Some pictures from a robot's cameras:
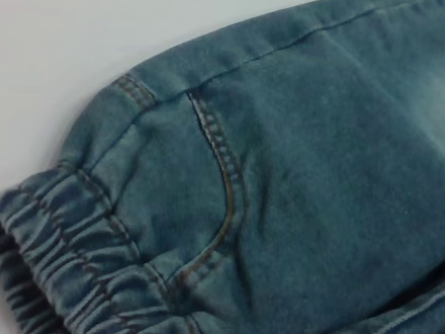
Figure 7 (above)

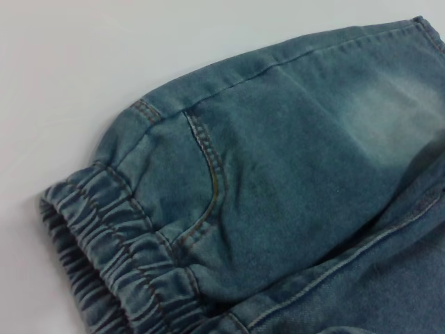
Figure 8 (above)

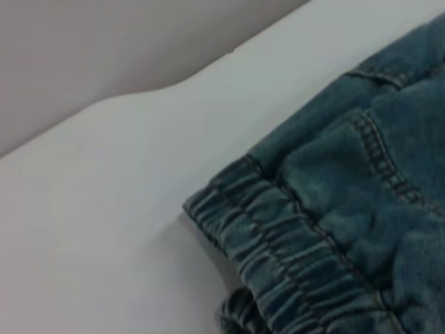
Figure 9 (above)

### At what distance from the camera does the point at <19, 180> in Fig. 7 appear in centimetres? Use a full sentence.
The distance from the camera to the point at <19, 180> in Fig. 7 is 29.3 centimeters.

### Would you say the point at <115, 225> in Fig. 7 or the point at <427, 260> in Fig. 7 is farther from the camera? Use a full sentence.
Of the point at <115, 225> in Fig. 7 and the point at <427, 260> in Fig. 7, the one sitting further away is the point at <427, 260> in Fig. 7.

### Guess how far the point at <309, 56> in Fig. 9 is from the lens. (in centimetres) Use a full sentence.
In camera coordinates, the point at <309, 56> in Fig. 9 has a depth of 39.1 centimeters.

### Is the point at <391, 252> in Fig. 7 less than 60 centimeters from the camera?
Yes

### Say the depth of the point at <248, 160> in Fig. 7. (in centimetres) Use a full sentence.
The point at <248, 160> in Fig. 7 sits 33.8 centimeters from the camera.

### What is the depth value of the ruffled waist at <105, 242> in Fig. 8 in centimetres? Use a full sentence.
The estimated depth of the ruffled waist at <105, 242> in Fig. 8 from the camera is 26.3 centimeters.

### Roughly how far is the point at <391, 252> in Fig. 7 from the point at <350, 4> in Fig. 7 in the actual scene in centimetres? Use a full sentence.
The segment joining the point at <391, 252> in Fig. 7 and the point at <350, 4> in Fig. 7 has a length of 19.3 centimeters.

